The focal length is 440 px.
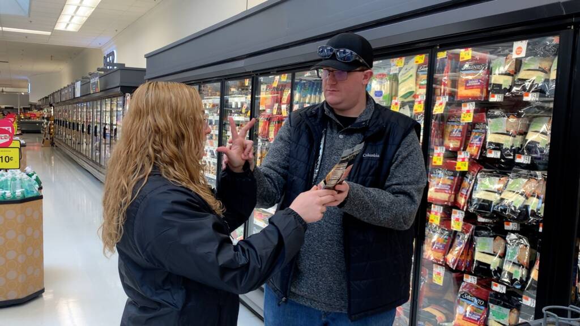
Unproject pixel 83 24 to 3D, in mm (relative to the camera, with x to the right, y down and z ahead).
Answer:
(-6011, -4049, 12945)

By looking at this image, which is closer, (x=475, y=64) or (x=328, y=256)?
(x=328, y=256)

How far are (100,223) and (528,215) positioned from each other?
5.93 metres

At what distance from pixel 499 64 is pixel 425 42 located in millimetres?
403

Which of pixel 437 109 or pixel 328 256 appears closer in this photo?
pixel 328 256

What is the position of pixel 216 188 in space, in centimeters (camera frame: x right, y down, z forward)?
(-29, 10, 176)

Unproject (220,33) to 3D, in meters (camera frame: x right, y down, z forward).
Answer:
(-0.69, -1.29, 4.41)

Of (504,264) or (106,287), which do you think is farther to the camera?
(106,287)

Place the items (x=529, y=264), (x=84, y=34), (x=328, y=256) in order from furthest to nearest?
(x=84, y=34) > (x=529, y=264) > (x=328, y=256)

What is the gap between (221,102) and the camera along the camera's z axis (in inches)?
172

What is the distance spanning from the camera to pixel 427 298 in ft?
8.99

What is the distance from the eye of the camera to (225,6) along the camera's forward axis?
6.86 metres

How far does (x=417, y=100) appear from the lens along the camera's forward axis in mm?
2516

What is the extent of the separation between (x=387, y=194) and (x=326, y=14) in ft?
5.58

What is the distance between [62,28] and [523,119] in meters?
14.7

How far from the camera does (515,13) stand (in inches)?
70.1

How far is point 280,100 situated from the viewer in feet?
12.5

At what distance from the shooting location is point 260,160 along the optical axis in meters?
4.09

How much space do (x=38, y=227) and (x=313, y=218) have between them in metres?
3.53

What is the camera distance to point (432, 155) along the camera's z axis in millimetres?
2535

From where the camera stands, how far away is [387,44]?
7.79 ft

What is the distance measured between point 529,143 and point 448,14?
2.36 feet

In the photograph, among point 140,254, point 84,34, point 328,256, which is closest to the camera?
point 140,254
